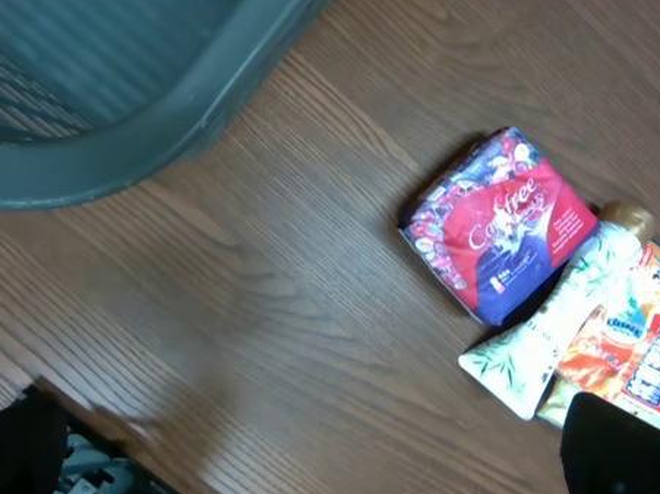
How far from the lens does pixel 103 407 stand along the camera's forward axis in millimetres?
401

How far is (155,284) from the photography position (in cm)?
40.5

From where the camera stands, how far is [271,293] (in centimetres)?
42.1

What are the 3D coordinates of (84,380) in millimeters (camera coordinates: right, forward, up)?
(-213, 397, -116)

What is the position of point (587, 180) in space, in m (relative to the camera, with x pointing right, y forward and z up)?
(0.247, 0.468, 0.064)

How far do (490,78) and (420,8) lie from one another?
0.091m

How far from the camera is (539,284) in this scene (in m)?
0.403

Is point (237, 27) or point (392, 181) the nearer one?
point (237, 27)

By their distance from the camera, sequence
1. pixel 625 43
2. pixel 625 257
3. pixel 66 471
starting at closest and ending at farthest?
pixel 66 471 → pixel 625 257 → pixel 625 43

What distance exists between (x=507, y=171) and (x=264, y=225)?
8.19 inches

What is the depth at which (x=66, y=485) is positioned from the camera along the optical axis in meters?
0.370

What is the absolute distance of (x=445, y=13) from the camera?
17.39 inches

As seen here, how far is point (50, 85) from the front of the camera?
1.185 ft

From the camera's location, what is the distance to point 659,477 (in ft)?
0.232

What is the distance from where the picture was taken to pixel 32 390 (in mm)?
391

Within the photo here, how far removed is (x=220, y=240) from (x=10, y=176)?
28.7 centimetres

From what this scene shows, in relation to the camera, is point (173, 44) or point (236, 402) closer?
point (173, 44)

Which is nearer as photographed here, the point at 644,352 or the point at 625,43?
the point at 644,352

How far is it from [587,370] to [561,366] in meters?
0.021

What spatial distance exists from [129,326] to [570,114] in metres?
0.452

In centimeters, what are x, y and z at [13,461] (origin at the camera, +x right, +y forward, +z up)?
(-5.1, 7.2, -3.4)

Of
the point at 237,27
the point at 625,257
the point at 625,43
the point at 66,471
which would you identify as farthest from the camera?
the point at 625,43

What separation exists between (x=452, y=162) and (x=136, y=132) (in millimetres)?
358
